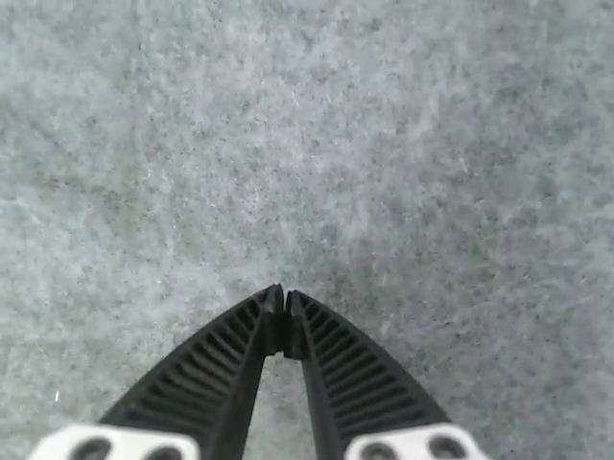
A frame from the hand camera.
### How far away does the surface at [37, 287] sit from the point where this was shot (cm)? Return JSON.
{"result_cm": 14.7}

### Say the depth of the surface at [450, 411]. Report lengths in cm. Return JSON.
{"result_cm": 13.0}

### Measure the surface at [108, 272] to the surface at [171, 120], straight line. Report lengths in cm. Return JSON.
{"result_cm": 5.6}

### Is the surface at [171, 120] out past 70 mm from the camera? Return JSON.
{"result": true}

